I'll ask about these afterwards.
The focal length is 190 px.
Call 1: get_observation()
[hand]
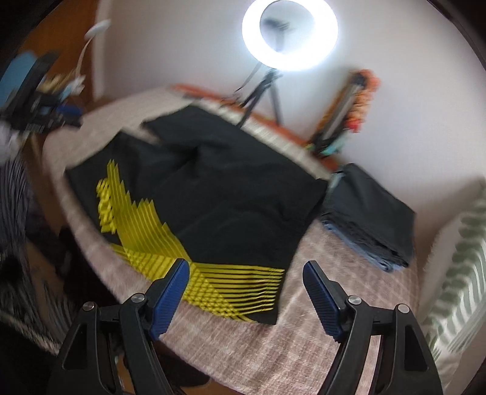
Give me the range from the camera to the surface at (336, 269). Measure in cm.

About 30 cm from the camera.

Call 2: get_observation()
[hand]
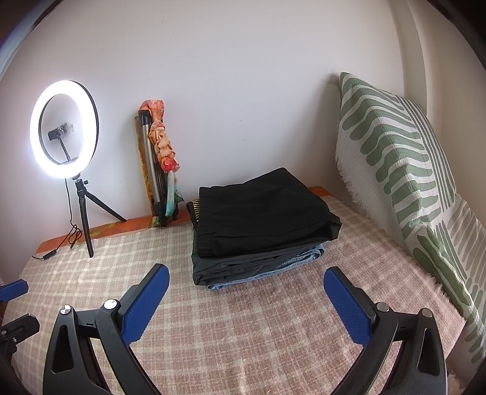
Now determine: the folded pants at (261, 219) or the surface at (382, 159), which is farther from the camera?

The surface at (382, 159) lies farther out.

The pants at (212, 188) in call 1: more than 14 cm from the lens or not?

yes

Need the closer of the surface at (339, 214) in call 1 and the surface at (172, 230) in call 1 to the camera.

The surface at (172, 230) in call 1.

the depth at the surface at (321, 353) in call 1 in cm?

Somewhere near 20 cm.

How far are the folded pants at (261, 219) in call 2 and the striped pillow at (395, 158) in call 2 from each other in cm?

~38 cm

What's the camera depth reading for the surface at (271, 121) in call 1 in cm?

60 cm from the camera.

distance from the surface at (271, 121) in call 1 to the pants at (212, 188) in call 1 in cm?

About 42 cm.

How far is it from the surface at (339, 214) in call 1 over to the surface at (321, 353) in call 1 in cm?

About 25 cm apart.

